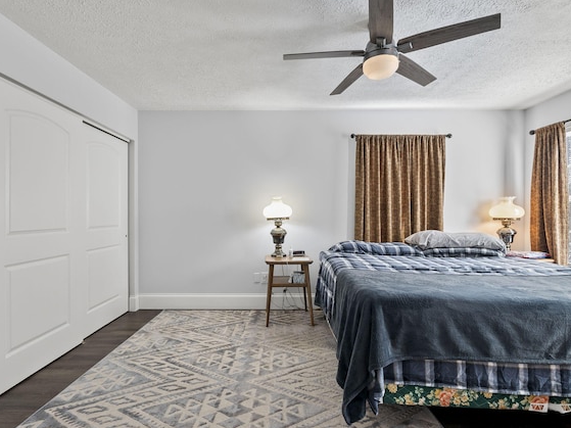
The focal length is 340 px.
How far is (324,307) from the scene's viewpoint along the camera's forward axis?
10.8ft

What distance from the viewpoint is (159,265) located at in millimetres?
4126

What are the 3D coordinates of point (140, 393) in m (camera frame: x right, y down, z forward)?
(-0.91, 1.13, 2.15)

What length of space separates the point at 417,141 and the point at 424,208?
0.79 metres

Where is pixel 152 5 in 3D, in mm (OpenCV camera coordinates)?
(-786, -1232, 2038)

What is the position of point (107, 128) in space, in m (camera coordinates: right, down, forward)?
(-1.77, -0.85, 3.42)

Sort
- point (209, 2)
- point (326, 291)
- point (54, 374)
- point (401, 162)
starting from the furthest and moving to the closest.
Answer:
point (401, 162), point (326, 291), point (54, 374), point (209, 2)

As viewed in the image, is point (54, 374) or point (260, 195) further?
point (260, 195)

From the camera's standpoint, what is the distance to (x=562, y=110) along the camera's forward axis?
356cm

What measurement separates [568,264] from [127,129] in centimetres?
484

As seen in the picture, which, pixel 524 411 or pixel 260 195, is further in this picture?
pixel 260 195

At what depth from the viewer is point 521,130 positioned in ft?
13.5

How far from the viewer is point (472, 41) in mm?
2499

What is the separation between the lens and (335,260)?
3073 mm

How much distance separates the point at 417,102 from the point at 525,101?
45.9 inches

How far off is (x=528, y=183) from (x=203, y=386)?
4.10m

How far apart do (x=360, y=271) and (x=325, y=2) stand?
1727mm

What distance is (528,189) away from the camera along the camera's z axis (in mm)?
4051

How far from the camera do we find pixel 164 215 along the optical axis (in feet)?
13.6

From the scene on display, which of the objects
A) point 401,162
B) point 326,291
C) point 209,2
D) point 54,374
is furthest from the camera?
point 401,162

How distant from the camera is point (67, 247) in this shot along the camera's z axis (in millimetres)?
2845

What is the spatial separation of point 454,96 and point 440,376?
9.68ft

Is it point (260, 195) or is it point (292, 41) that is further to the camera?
point (260, 195)
